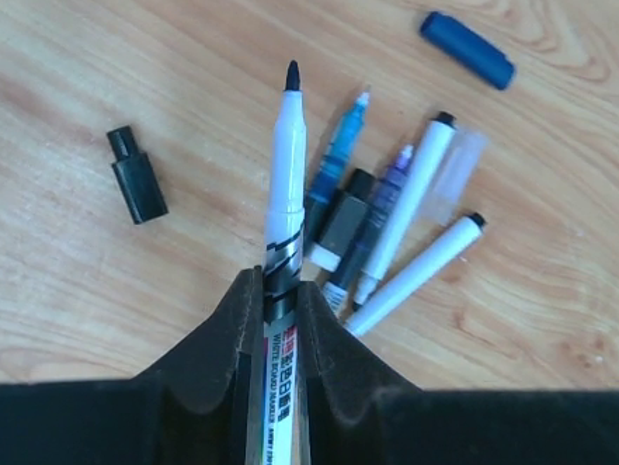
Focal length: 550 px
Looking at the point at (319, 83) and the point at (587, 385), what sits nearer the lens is the point at (319, 83).
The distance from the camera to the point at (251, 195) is 21 centimeters.
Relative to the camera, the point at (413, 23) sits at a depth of 22 centimeters.
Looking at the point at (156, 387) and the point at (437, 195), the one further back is the point at (437, 195).
